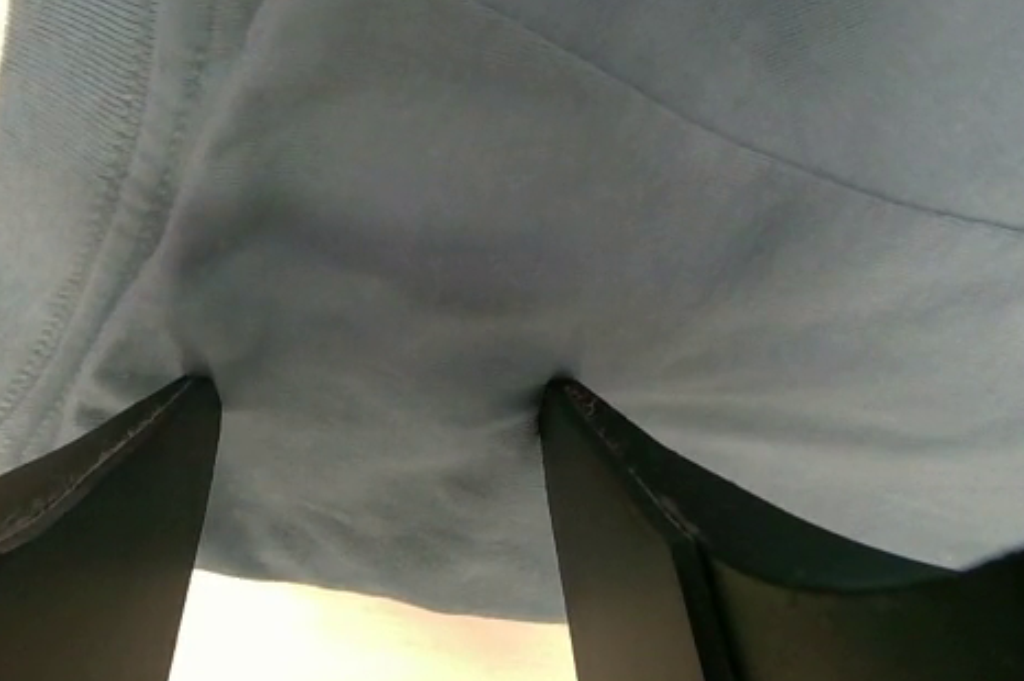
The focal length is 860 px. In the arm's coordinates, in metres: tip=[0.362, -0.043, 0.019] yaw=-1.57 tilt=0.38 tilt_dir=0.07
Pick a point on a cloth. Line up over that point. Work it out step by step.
Cloth: pixel (431, 88)
Spot straight below the gripper: (374, 400)
Gap right in the picture ≈ 0.009 m
Gap up in the picture ≈ 0.055 m
Picture right, in the arm's axes = (cos(yaw), sin(yaw)) = (cos(-1.57), sin(-1.57)) = (0.001, -1.000)
Picture up, in the arm's axes = (-sin(yaw), cos(yaw)) = (1.000, 0.001)
Move = gap right × picture right + gap up × picture up = 0.009 × (0.001, -1.000) + 0.055 × (1.000, 0.001) = (0.055, -0.009) m
Goal = tip + move = (0.362, -0.043) + (0.055, -0.009) = (0.417, -0.052) m
Length of the move = √(0.055² + (-0.009)²) = 0.056 m
Lined up before the move (within 0.02 m)? 0.056 ≥ 0.02, so no
